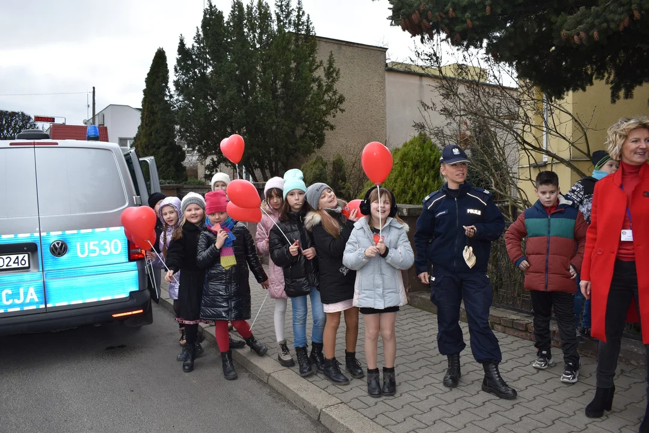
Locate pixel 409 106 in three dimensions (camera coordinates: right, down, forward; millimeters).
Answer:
(3498, -4527, 21281)

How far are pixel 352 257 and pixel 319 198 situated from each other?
26.0 inches

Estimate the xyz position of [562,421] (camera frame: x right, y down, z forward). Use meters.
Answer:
(1.57, 1.35, 3.40)

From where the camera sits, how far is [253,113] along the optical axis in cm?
1459

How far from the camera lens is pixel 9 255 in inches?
187

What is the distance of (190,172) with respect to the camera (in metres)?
31.2

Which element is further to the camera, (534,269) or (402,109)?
(402,109)

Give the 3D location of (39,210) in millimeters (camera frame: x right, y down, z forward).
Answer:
(-2728, -60, 4938)

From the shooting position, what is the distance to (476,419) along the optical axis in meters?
3.46

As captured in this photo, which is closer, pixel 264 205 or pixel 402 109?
pixel 264 205

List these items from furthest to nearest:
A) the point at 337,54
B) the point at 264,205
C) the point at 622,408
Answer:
the point at 337,54
the point at 264,205
the point at 622,408

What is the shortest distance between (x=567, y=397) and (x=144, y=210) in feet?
13.0

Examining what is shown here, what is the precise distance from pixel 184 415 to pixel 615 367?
3.07 metres

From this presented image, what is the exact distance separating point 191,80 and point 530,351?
13598 millimetres

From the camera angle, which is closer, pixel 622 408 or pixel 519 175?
pixel 622 408

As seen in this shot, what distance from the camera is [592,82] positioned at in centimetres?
525

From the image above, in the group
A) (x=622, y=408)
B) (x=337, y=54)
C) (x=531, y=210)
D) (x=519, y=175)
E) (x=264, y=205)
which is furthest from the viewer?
(x=337, y=54)

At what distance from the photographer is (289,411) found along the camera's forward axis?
157 inches

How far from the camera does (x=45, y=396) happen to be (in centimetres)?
437

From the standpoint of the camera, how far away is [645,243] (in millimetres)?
3137

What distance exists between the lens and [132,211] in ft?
16.2

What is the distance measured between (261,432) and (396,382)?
119cm

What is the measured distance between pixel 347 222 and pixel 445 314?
3.55ft
